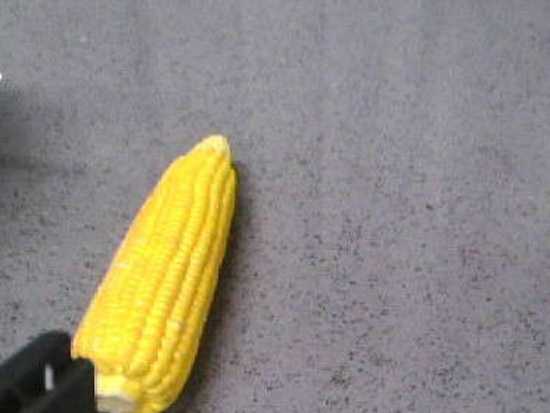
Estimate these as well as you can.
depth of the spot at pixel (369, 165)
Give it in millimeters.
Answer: Approximately 459 mm.
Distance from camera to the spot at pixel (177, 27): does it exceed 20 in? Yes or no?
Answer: Yes.
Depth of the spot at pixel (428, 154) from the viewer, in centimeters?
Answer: Approximately 46.8 cm.
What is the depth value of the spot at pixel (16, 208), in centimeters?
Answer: Approximately 43.2 cm.
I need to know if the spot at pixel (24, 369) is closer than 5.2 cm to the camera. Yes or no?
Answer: No.
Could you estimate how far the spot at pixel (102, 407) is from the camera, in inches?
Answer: Approximately 12.0 in.
